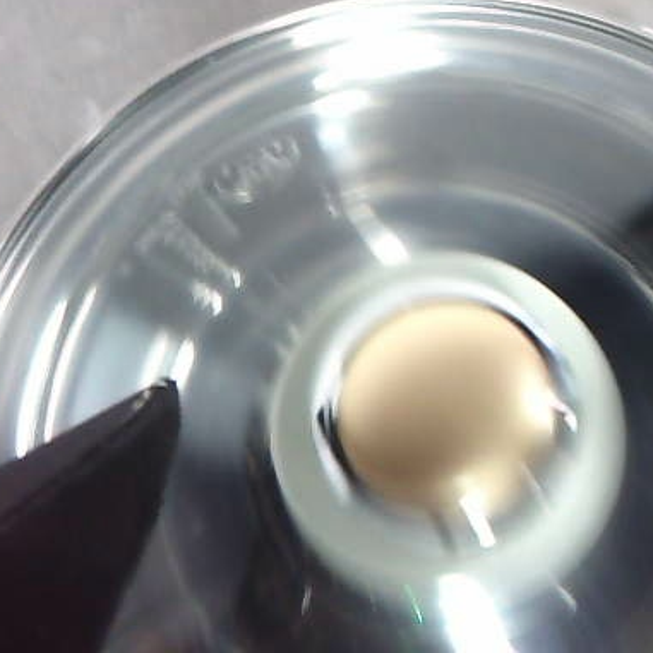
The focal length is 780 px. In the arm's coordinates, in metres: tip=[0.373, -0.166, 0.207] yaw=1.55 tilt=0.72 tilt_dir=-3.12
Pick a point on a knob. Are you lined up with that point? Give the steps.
Knob: at (446, 403)
Spot straight below the gripper: (426, 410)
Error right in the picture ≈ 0.003 m
Error up in the picture ≈ 0.001 m
Picture right, in the arm's axes = (cos(yaw), sin(yaw)) = (cos(1.55), sin(1.55)) = (0.021, 1.000)
Picture up, in the arm's axes = (-sin(yaw), cos(yaw)) = (-1.000, 0.021)
Move = error right × picture right + error up × picture up = 0.003 × (0.021, 1.000) + 0.001 × (-1.000, 0.021) = (-0.001, 0.003) m
Target = tip + move = (0.373, -0.166) + (-0.001, 0.003) = (0.372, -0.163) m
Distance to move = √((-0.001)² + 0.003²) = 0.003 m
Lined up (within 0.02 m)? 0.003 < 0.02, so yes
